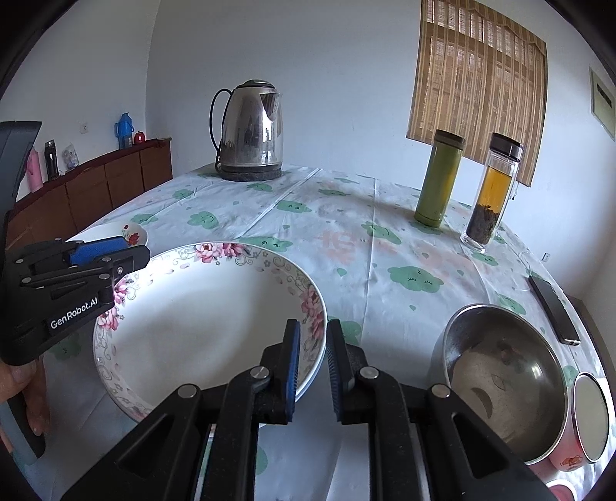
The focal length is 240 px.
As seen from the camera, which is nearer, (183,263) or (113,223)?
(183,263)

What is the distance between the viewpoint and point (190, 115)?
1.65m

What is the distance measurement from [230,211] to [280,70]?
1672 mm

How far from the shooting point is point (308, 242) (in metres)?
0.31

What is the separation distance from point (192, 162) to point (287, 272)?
2.29m

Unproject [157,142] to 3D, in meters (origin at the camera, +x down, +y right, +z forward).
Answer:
(-1.159, -1.448, 1.668)

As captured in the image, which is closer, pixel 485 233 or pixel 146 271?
pixel 146 271

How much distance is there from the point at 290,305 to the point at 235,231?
16.7 cm

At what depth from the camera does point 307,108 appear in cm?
146.0

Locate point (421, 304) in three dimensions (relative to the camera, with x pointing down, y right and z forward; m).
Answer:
(0.041, 0.118, 0.229)

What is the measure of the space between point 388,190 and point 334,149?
1.23 meters

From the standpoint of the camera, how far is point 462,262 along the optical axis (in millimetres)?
311

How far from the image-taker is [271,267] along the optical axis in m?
0.21

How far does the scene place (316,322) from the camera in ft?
0.51

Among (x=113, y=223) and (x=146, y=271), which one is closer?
(x=146, y=271)

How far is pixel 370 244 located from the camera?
12.51 inches

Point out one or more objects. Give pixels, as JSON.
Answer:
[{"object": "steel bowl", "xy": [504, 378]}, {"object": "mug", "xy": [589, 420]}]

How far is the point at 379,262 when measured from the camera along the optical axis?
28.3cm
